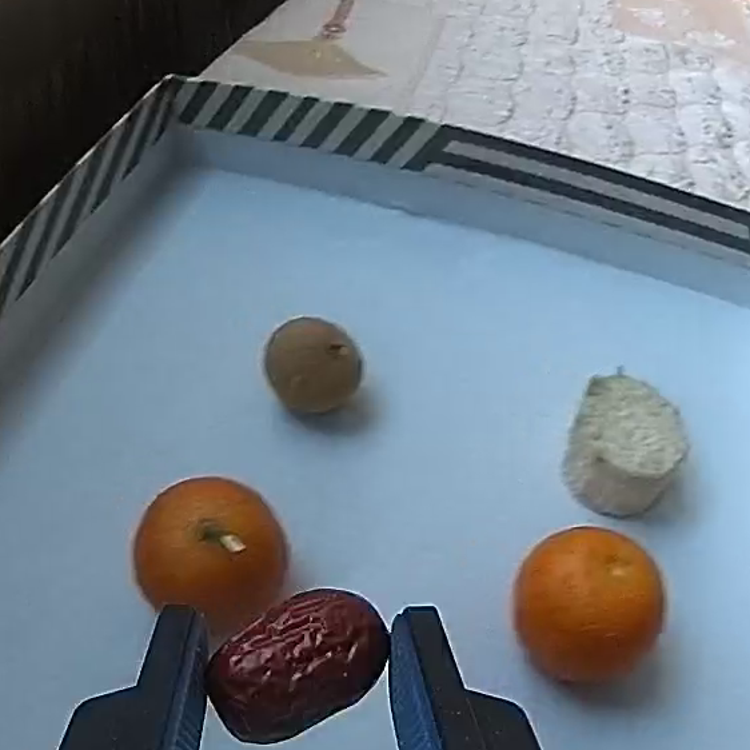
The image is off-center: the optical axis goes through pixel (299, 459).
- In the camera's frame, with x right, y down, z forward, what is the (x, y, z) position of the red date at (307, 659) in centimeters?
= [0.2, 3.1, 11.3]
